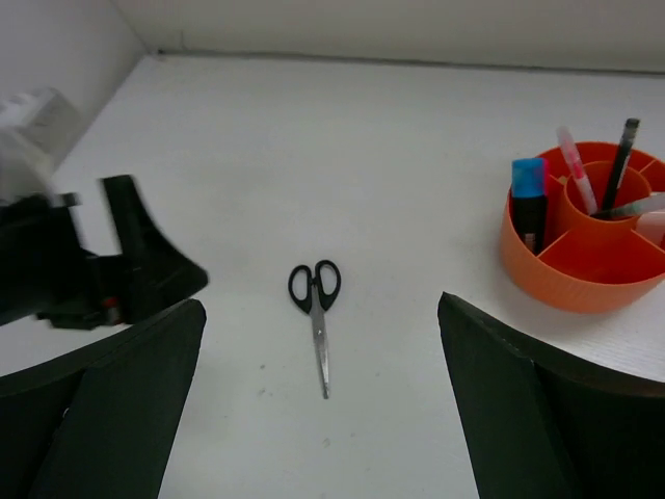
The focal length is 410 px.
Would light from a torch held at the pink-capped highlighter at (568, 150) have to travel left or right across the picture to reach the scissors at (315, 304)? left
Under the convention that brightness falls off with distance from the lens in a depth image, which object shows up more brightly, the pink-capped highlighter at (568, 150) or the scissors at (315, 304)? the pink-capped highlighter
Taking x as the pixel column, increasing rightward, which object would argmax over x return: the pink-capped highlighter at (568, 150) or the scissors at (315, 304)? the pink-capped highlighter
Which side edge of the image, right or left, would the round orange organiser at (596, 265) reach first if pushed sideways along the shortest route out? right
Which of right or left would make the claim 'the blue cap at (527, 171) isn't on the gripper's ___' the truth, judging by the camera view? left
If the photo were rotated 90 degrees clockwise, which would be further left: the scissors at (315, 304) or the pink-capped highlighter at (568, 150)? the scissors
